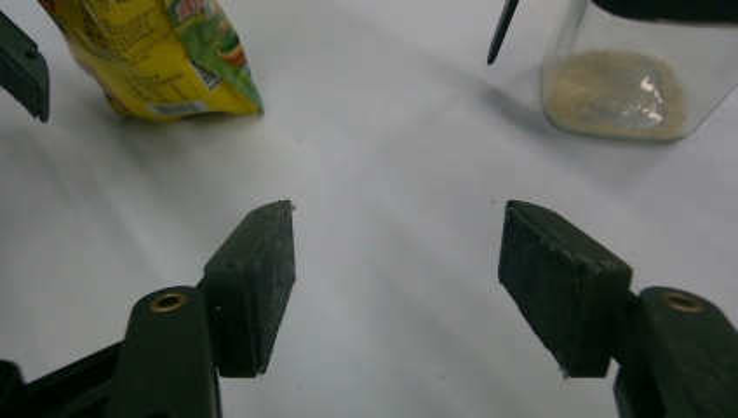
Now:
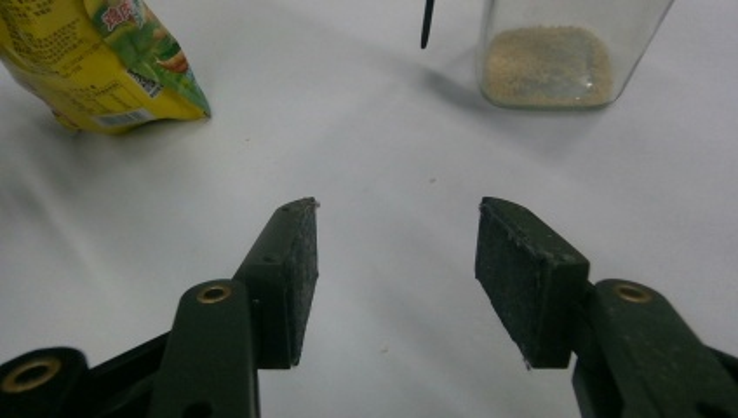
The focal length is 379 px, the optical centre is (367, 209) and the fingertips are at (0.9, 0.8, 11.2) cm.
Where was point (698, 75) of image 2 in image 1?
out of view
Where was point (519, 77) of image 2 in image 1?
[586, 102]
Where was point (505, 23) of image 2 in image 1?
[575, 46]
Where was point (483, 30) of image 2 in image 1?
[552, 51]
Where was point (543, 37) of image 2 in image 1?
[613, 63]
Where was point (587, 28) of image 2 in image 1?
[659, 58]
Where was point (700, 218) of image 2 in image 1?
out of view
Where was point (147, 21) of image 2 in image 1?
[215, 14]
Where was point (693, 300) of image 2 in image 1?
out of view
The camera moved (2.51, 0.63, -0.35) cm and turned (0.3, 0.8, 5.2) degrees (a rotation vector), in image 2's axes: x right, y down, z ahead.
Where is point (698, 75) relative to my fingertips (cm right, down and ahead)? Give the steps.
In image 1: out of view, so can't triangulate
Depth ≈ 19.3 cm
Right of the camera ≈ 17.0 cm
Down from the camera ≈ -6.9 cm
From the fingertips = (right, down, depth) - fingertips = (17.0, -6.9, 19.3) - (0.9, 0.8, 11.2) = (16.1, -7.7, 8.1) cm
Between the fingers? no
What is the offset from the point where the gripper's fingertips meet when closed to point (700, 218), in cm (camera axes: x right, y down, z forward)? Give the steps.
In image 1: out of view, so can't triangulate
Depth ≈ 15.3 cm
Right of the camera ≈ 13.6 cm
Down from the camera ≈ 0.4 cm
From the fingertips = (right, down, depth) - fingertips = (13.6, 0.4, 15.3) - (0.9, 0.8, 11.2) = (12.7, -0.4, 4.1) cm
Between the fingers? no
